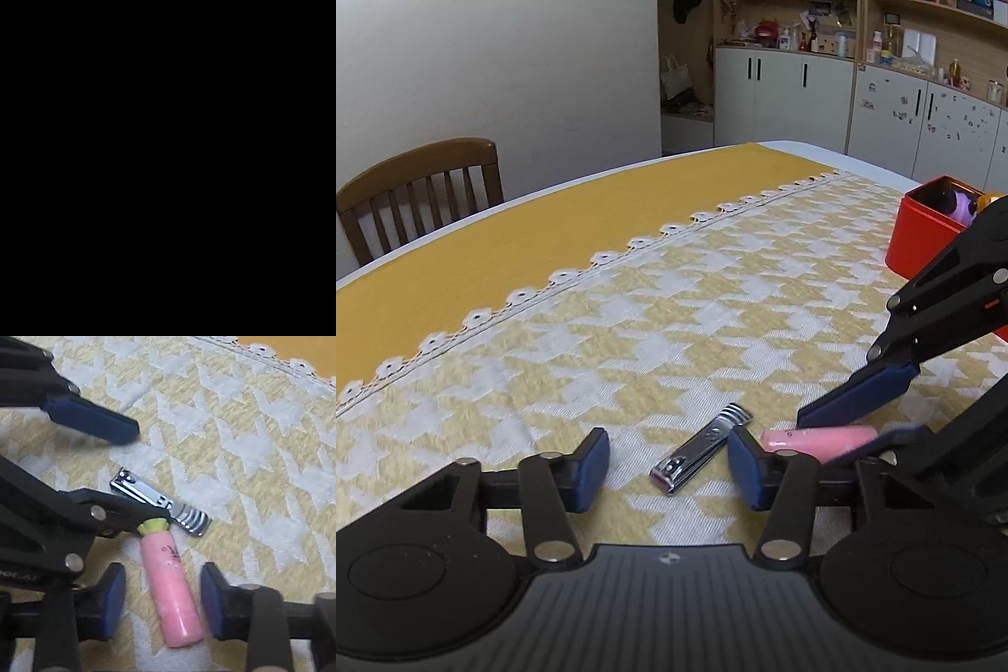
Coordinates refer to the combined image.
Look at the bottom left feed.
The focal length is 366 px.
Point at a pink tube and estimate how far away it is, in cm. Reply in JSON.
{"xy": [175, 594], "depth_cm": 15.7}
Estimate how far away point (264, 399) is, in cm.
24.4
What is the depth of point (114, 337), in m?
0.29
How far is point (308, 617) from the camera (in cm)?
8.9
